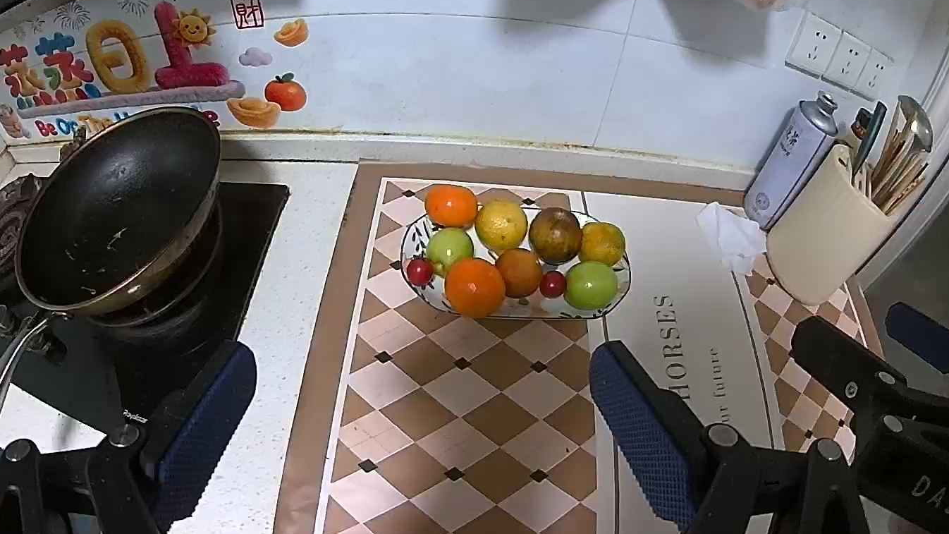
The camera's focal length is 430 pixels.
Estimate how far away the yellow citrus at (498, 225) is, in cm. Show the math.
Real span: about 5.9 cm
Endpoints: (478, 234), (525, 214)
Apparent span = sqrt((525 - 478)^2 + (234 - 214)^2) = 51 px
Distance from the camera = focal length * real span / apparent span = 430 * 5.9 / 51 = 49.7 cm
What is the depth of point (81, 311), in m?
0.314
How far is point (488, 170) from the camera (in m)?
0.616
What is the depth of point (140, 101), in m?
0.574
